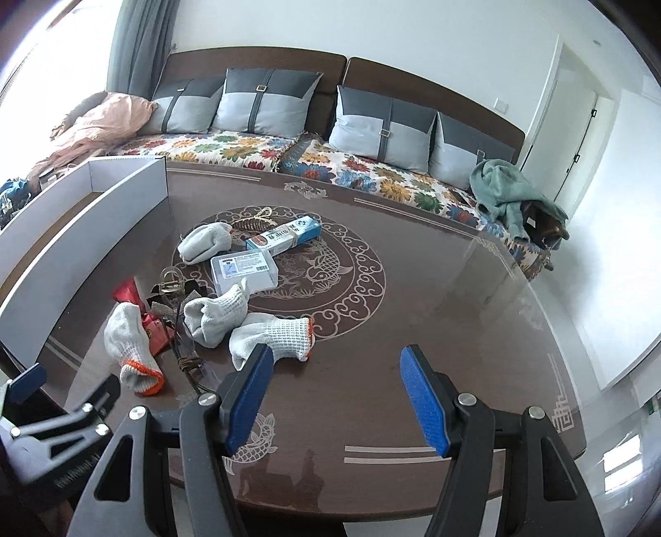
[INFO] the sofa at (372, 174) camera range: 104.3 cm
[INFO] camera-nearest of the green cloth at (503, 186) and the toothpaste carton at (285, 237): the toothpaste carton
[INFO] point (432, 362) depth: 33.4 cm
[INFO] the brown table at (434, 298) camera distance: 43.4 cm
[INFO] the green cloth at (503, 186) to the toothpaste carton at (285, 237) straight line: 120.5 cm
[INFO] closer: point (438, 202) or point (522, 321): point (522, 321)
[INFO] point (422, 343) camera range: 35.5 cm
